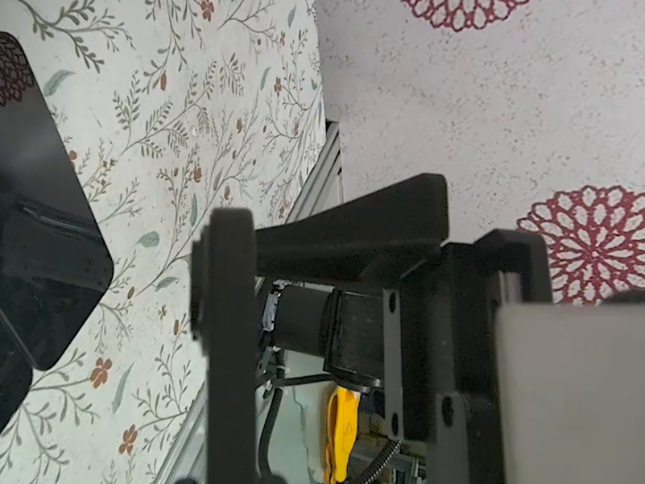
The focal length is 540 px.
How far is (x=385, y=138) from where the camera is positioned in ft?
2.592

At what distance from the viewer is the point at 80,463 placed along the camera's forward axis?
307 millimetres

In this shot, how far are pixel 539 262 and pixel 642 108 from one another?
0.630m

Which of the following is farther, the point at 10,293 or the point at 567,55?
the point at 567,55

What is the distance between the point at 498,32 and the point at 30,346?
0.618 meters

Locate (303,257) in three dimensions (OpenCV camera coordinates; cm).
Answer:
(-0.8, 0.4, 17.1)

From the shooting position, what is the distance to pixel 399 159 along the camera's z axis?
0.806 m

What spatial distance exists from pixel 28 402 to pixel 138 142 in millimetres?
151

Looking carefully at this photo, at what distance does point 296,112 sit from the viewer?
0.605 metres

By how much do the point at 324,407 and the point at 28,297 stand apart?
69.8 centimetres

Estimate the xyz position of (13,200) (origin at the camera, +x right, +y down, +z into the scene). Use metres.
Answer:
(-0.141, -0.018, 0.225)

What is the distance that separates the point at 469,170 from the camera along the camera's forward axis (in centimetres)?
79.3

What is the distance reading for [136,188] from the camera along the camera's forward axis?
327 mm

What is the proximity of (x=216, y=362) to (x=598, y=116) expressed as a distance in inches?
28.82

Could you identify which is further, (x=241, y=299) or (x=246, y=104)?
(x=246, y=104)

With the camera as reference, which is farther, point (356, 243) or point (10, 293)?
point (10, 293)

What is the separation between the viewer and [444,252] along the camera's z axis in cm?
18.2

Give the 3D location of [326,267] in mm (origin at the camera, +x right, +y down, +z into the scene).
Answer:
(-1, 7, 182)

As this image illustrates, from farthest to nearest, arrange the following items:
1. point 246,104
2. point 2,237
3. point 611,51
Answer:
point 611,51
point 246,104
point 2,237

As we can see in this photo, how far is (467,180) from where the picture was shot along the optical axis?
804 mm

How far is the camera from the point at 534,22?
2.155 feet

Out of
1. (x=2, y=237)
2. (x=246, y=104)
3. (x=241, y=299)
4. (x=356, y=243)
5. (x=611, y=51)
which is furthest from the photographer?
(x=611, y=51)

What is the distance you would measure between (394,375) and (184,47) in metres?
0.264
